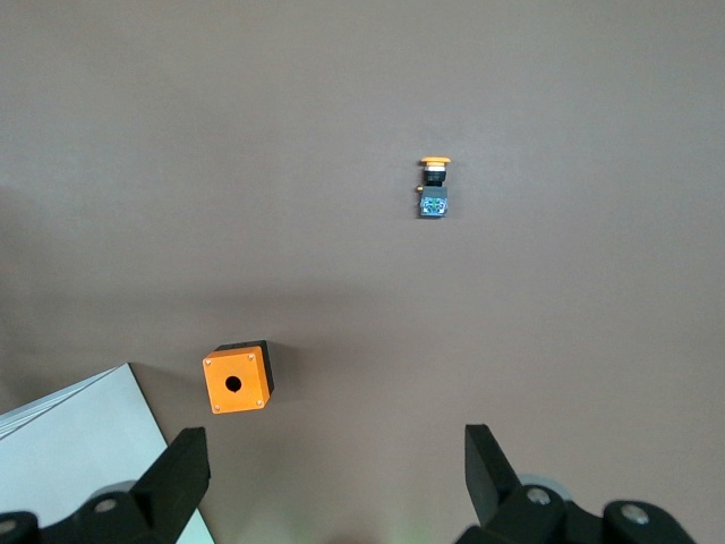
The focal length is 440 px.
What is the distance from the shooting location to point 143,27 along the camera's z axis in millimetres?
582

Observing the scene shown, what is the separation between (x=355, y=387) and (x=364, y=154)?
33.2 centimetres

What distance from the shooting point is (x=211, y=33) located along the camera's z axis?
581 mm

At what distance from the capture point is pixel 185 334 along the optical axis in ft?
2.10

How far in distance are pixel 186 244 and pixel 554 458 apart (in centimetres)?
62.5

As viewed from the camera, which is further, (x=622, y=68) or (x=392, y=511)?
(x=392, y=511)

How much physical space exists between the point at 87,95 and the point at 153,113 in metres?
0.09

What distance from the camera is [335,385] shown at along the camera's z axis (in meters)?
0.64

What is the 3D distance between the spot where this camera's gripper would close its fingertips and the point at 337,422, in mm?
514

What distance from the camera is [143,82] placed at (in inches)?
23.31

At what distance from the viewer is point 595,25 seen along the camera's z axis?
566 mm

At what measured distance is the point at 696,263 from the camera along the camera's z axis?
60.5 cm

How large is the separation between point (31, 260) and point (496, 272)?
26.32 inches

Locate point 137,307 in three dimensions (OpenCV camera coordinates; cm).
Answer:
(-33.1, 4.9, 63.5)

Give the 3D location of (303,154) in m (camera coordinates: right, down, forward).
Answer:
(-0.085, -0.163, 0.600)

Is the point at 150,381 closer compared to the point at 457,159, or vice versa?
the point at 457,159

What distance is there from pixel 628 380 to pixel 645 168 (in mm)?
300

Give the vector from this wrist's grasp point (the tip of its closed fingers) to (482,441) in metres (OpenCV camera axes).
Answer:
(0.047, -0.008, -0.030)

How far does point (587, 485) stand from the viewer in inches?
25.77

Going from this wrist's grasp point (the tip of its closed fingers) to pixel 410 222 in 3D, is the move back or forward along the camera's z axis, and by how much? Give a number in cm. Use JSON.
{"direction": "forward", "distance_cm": 44.5}

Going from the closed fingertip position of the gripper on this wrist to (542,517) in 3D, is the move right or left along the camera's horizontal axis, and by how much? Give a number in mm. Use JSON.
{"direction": "right", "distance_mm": 50}

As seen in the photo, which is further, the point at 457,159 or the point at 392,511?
the point at 392,511

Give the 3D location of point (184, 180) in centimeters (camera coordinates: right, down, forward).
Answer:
(-25.3, -13.0, 60.9)

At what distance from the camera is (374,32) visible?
0.57 metres

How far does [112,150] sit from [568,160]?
627 millimetres
